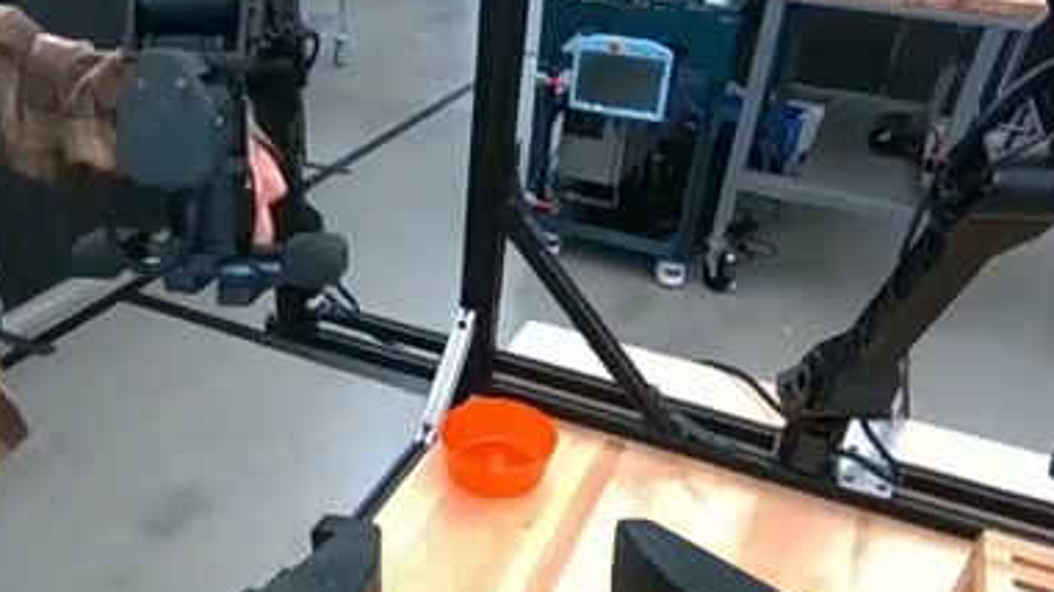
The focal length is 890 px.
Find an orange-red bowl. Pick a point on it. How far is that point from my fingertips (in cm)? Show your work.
Where the fingertips would meet: pixel (493, 553), depth: about 10.9 cm
Orange-red bowl: pixel (499, 435), depth: about 91.2 cm
Ahead = object depth - fingertip depth = 91.2 - 10.9 = 80.3 cm
Right of the fingertips: about 8.3 cm
Down from the fingertips: about 1.6 cm
Distance = sqrt(ahead^2 + right^2 + down^2) = sqrt(80.3^2 + 8.3^2 + 1.6^2) = 80.7 cm
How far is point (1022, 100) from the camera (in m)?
0.55
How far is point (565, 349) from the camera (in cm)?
106.7
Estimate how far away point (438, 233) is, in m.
3.15
